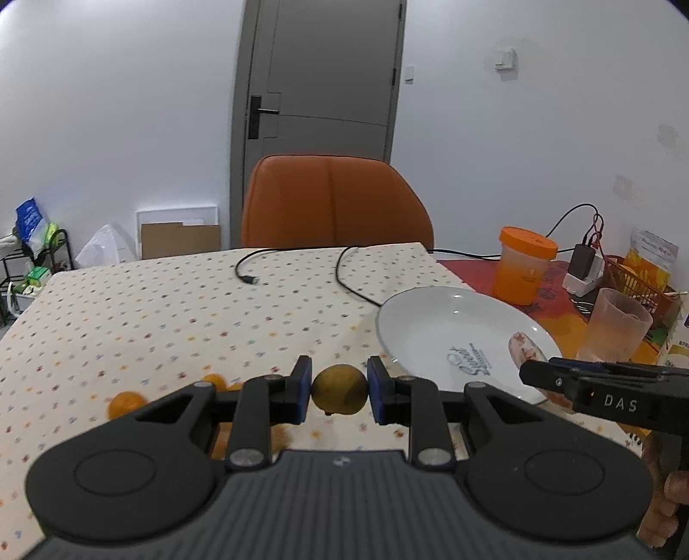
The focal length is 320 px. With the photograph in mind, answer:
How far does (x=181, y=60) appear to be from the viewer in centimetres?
113.5

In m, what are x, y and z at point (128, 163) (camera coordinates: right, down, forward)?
(-1.087, -0.634, 1.280)

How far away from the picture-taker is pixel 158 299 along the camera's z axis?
0.366 meters

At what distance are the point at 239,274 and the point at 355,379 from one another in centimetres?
35.9

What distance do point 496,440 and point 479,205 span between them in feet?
4.004

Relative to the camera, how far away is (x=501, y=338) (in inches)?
13.58

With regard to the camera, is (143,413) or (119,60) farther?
(119,60)

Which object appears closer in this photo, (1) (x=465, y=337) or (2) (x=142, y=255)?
(1) (x=465, y=337)

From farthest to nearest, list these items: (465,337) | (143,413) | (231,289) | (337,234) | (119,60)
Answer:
(119,60) > (337,234) > (231,289) > (465,337) > (143,413)

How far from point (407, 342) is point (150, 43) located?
1.776 m

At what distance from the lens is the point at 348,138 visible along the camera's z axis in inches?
63.19

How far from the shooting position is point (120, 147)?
4.029 feet

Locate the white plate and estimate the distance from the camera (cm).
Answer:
(435, 310), 37.0 cm

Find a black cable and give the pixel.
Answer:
(338,273)

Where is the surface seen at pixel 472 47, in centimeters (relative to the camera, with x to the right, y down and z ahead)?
(53.0, -97.6, 95.0)

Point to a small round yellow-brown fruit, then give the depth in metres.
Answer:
(340, 381), 0.131 metres

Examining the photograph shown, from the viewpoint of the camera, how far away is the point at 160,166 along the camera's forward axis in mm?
1358

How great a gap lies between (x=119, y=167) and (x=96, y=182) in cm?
16.2

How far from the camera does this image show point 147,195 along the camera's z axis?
1.394 meters

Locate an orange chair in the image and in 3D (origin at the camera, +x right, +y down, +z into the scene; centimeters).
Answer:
[336, 203], at (-1.2, -19.3, 71.5)

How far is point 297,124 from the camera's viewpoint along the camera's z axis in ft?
4.869
